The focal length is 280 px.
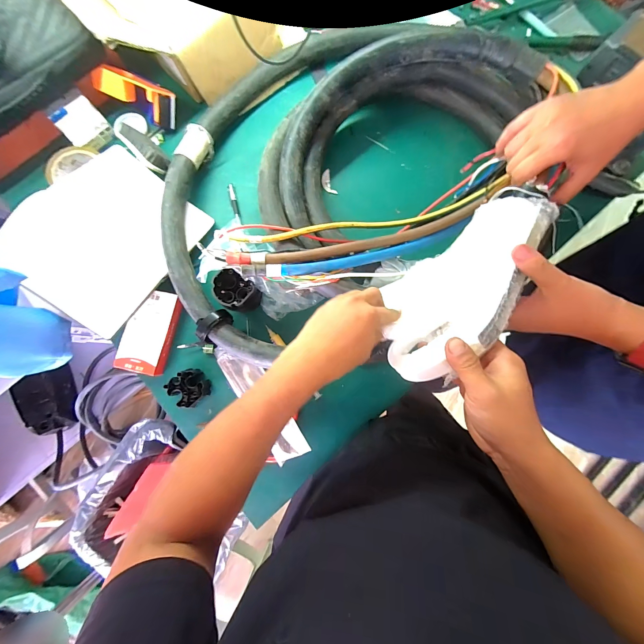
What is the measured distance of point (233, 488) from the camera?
0.259 m

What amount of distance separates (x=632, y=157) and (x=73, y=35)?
1.021m

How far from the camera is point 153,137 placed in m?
0.584

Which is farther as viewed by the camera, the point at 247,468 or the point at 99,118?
the point at 99,118

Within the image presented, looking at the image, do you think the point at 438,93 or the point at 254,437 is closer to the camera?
the point at 254,437

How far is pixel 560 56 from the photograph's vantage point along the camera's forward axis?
600 mm

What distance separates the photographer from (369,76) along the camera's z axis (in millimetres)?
509

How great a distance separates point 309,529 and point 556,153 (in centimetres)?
48.1

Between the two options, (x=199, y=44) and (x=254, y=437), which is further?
(x=199, y=44)

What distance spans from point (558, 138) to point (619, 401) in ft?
1.482

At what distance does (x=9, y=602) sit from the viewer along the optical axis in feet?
4.116

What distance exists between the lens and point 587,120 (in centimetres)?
31.7

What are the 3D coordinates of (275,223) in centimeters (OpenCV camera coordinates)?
(-7.6, -16.2, 46.8)

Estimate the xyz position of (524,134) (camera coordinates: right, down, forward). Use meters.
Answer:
(0.259, -0.240, 0.364)

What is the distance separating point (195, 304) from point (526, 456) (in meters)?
0.470

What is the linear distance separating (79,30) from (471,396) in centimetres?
80.1

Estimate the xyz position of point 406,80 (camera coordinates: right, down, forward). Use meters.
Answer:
(0.159, -0.455, 0.535)

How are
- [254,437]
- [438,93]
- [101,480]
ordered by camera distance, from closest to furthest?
[254,437], [438,93], [101,480]

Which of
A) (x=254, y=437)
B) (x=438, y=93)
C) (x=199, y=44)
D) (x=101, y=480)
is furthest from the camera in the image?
(x=101, y=480)

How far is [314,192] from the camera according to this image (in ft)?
1.637

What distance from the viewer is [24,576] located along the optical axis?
4.609 feet

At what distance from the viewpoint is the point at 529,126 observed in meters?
0.359

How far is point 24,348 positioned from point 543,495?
0.794 m
